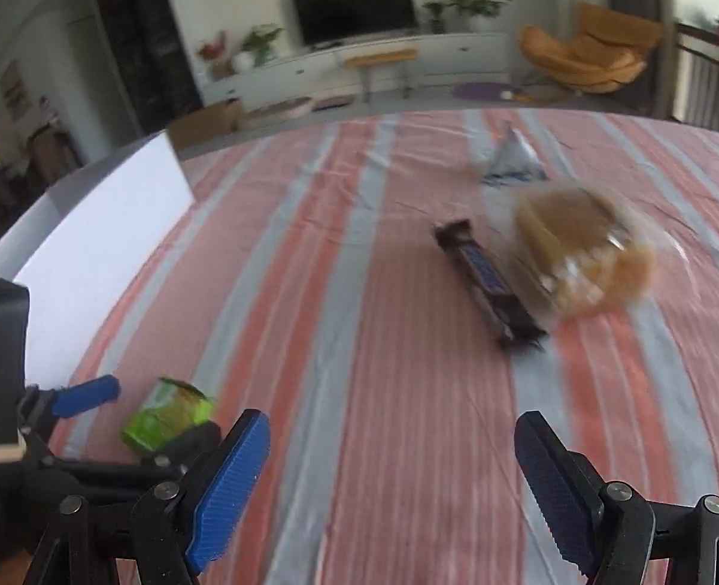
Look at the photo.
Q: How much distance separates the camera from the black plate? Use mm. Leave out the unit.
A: Not visible
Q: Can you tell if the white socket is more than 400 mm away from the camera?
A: White socket not found
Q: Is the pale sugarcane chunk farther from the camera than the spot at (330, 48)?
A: No pale sugarcane chunk in view
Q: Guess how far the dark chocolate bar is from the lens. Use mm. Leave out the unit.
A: 200
